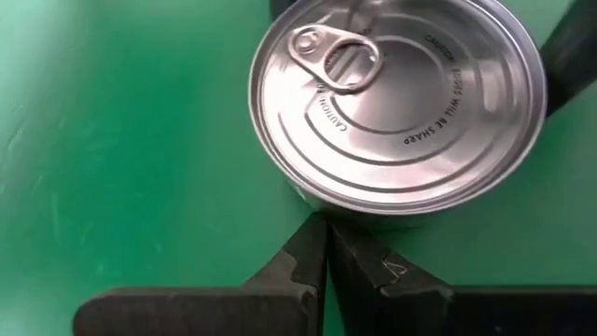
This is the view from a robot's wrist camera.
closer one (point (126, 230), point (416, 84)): point (416, 84)
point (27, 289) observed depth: 0.116 m
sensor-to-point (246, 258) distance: 0.109 m
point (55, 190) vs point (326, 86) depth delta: 0.036 m
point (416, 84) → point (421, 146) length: 0.020 m
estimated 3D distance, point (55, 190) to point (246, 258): 0.092 m
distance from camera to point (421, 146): 0.085 m
